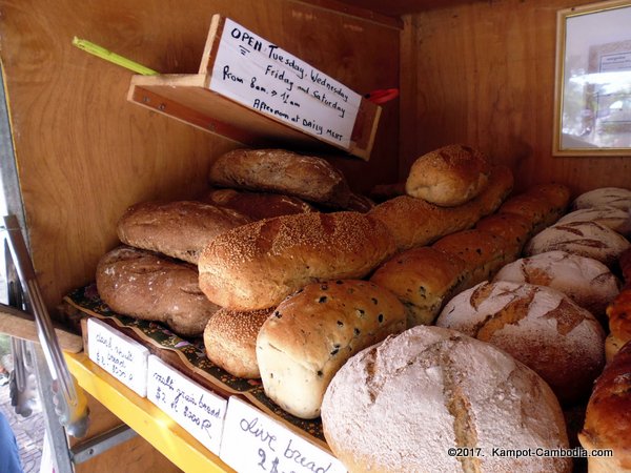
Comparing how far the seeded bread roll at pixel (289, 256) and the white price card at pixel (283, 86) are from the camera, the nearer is the seeded bread roll.
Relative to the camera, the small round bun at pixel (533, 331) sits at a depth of 60.1 centimeters.
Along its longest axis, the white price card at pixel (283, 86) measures 21.9 centimeters.
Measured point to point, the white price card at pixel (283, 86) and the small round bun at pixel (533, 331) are 47.5 centimeters apart.
